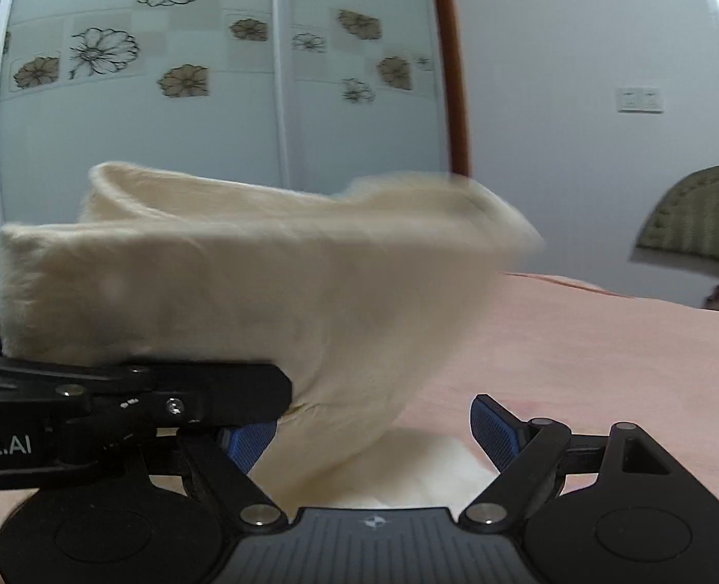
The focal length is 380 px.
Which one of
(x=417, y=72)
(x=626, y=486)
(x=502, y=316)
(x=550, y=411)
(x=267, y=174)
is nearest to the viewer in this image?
(x=626, y=486)

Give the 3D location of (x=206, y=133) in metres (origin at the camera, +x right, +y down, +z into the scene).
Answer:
(-0.394, -0.408, 0.874)

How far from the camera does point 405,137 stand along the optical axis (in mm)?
1415

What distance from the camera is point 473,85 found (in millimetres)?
1519

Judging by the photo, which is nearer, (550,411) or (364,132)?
(550,411)

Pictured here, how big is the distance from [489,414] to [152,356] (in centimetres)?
10.6

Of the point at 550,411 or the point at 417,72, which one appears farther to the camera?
the point at 417,72

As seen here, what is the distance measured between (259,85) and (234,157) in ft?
0.760

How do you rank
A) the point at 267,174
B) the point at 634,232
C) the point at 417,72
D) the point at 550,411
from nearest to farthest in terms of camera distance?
the point at 550,411
the point at 267,174
the point at 634,232
the point at 417,72

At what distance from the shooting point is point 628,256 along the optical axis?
3.963 feet

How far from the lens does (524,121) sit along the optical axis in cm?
140.2

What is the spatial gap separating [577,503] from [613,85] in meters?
1.610

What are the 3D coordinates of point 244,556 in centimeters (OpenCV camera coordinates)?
(-1.8, 4.0, 4.7)

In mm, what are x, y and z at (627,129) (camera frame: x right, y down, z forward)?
(987, -628, 1092)

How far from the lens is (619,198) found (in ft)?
3.891

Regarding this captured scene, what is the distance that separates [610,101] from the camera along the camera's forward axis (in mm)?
1109

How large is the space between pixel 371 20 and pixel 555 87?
77.3 cm

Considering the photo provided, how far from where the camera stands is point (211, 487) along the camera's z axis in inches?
2.53

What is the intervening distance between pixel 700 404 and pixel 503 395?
0.782 ft

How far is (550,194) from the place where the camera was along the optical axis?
1.410 meters

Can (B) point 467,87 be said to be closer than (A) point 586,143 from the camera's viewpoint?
No

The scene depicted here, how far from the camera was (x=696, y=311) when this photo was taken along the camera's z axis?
48.0 cm

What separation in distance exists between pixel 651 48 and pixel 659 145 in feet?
1.298
